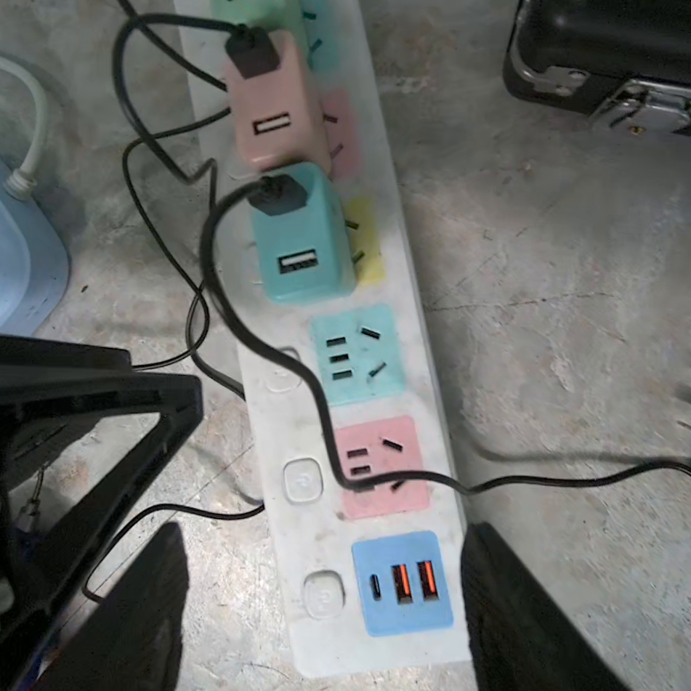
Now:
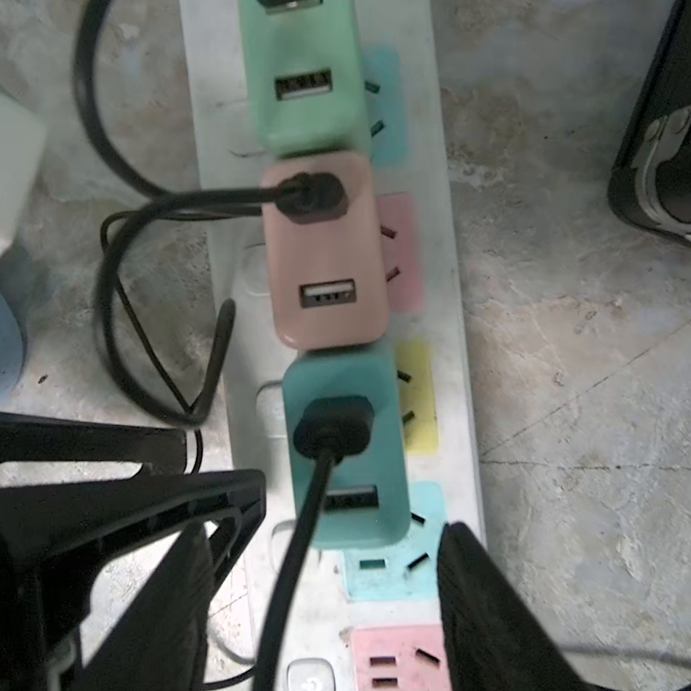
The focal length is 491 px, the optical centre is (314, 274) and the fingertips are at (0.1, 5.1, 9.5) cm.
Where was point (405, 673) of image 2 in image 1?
[376, 460]
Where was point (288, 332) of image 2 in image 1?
[245, 153]
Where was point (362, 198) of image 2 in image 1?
[288, 54]
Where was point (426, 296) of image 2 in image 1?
[364, 161]
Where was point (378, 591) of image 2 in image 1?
[348, 396]
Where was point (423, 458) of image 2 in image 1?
[373, 286]
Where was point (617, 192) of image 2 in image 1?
[506, 73]
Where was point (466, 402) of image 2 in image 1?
[403, 240]
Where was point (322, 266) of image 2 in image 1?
[266, 106]
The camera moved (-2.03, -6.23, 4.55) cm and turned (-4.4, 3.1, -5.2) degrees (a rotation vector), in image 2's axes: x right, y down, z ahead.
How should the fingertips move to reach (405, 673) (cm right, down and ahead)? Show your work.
In image 1: (376, 460)
Lens distortion: small
With the camera's turn undone = (376, 460) rotated by (4.4, -3.1, 5.2) degrees = (333, 421)
Shift in y = 421 - 673 = -252 px
Pixels from centre = 421 - 274 = 147 px
Depth = (focal length × move down - pixels from centre × move ahead) / shift = (491 × (-6.23) - 147 × 4.55) / (-252) = (-3058.93 - 668.85) / (-252) = -3727.78 / (-252) = 14.8 cm
Right of the camera ≈ 2.7 cm
Down from the camera ≈ 11.3 cm
Offset = (right, down, depth) - fingertips = (2.7, 11.3, 14.8) - (0.1, 5.1, 9.5) = (2.6, 6.2, 5.3) cm
Is that point where the fingertips would close? no
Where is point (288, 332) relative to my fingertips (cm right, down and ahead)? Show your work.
In image 1: (245, 153)
Lens distortion: small
With the camera's turn undone = (245, 153) rotated by (4.4, -3.1, 5.2) degrees = (229, 104)
Shift in y = 104 - 332 = -228 px
Pixels from centre = 104 - 274 = -170 px
Depth = (focal length × move down - pixels from centre × move ahead) / shift = (491 × (-6.23) - (-170) × 4.55) / (-228) = (-3058.93 - (-773.5)) / (-228) = -2285.43 / (-228) = 10.0 cm
Right of the camera = (x - centre x) × depth / focal length = (288 - 314) × 10.0 / 491 = -0.5 cm
Down from the camera = (y - centre y) × depth / focal length = (332 - 274) × 10.0 / 491 = 1.2 cm
Offset = (right, down, depth) - fingertips = (-0.5, 1.2, 10.0) - (0.1, 5.1, 9.5) = (-0.6, -3.9, 0.5) cm
Is that point where the fingertips would close? no
